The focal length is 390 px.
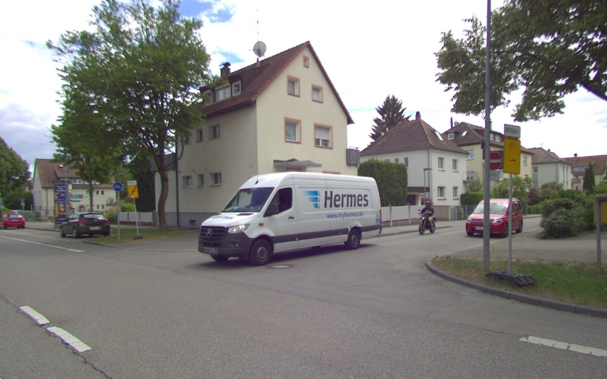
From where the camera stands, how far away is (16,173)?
55912mm

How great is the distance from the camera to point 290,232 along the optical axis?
11.2 meters

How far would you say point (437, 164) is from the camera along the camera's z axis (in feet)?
120

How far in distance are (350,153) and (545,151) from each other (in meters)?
64.1

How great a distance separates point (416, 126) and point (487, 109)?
111 feet

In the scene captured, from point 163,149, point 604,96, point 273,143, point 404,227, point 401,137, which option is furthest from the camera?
point 401,137

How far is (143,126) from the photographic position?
60.0 feet

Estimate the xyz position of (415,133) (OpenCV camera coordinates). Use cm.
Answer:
(1137, -546, 3927)

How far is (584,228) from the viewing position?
621 inches

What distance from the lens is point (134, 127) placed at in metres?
18.9

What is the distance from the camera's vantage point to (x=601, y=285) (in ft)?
18.9

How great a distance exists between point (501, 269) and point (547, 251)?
425 centimetres

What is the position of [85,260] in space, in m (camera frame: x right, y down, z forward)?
(-6.80, 2.18, 12.56)

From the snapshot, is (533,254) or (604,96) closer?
(604,96)

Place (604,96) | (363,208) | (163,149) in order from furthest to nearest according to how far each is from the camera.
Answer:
(163,149) → (363,208) → (604,96)

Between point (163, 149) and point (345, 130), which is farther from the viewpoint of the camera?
point (345, 130)

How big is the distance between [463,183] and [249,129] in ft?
89.6

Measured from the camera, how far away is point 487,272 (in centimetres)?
763

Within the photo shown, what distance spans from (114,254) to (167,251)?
1.80 meters

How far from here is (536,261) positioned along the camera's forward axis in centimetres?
917

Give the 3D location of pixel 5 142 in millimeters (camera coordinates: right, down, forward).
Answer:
(-40147, -6097, 55537)

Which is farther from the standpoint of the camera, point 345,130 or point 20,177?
point 20,177

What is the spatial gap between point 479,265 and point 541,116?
4.75m
